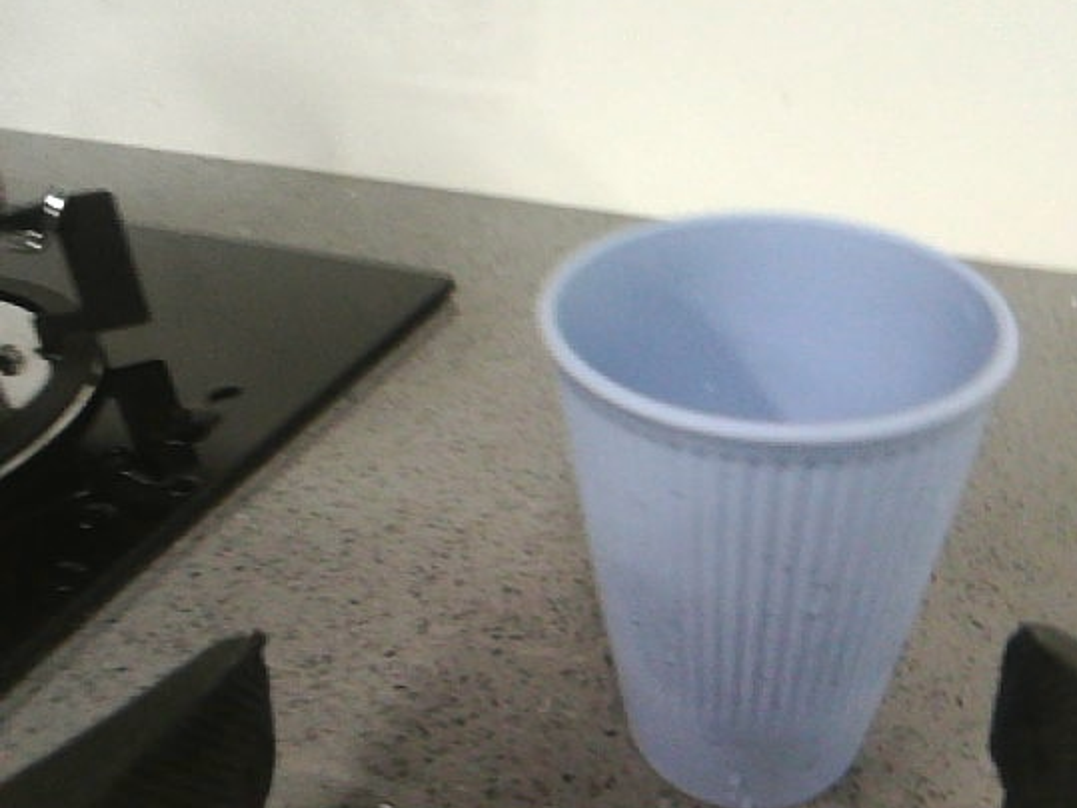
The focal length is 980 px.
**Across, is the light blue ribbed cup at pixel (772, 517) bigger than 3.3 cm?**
Yes.

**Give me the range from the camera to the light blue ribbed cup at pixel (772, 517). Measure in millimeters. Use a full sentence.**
From where the picture was taken, the light blue ribbed cup at pixel (772, 517) is about 152 mm away.

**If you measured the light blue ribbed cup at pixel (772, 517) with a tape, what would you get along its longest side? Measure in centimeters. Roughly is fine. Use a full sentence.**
At full length, the light blue ribbed cup at pixel (772, 517) measures close to 11 cm.

